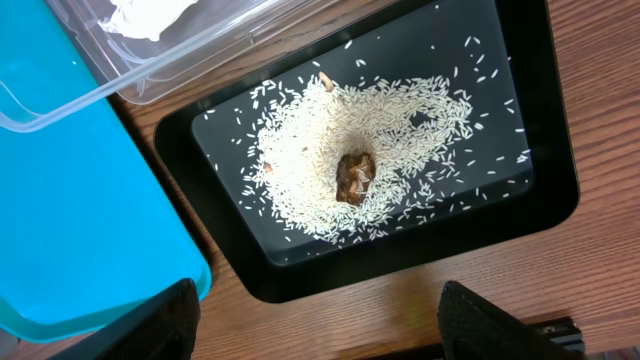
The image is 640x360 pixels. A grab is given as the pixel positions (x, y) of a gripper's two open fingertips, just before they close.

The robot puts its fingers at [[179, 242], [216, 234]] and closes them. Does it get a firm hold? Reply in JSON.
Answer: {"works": true}

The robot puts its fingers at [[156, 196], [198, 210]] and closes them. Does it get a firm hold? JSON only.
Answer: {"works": true}

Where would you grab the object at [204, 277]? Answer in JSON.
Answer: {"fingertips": [[162, 205], [203, 221]]}

